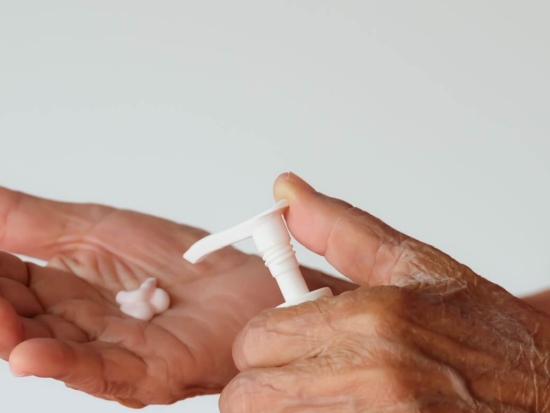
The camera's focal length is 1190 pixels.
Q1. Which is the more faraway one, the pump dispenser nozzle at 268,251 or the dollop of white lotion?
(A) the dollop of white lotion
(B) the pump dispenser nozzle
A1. (A)

